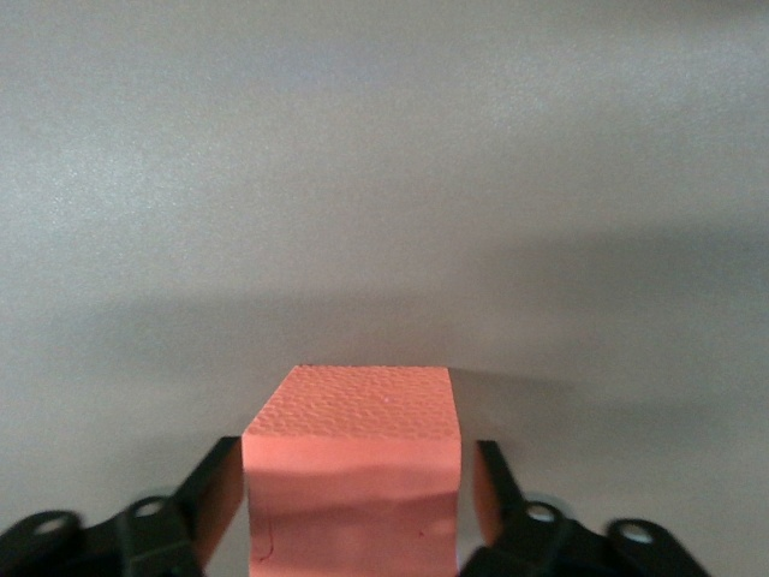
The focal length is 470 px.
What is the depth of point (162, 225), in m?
0.173
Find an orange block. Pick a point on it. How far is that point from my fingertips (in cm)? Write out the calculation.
Where the fingertips would meet: pixel (359, 469), depth ≈ 16.4 cm
Orange block: pixel (351, 450), depth ≈ 12.1 cm
Ahead = object depth - fingertip depth = 12.1 - 16.4 = -4.3 cm
Right of the fingertips ≈ 0.1 cm
Down from the fingertips ≈ -2.2 cm
Distance = √(ahead² + right² + down²) = √((-4.3)² + 0.1² + (-2.2)²) = 4.8 cm
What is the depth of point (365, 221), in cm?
16.8
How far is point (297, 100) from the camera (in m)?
0.163
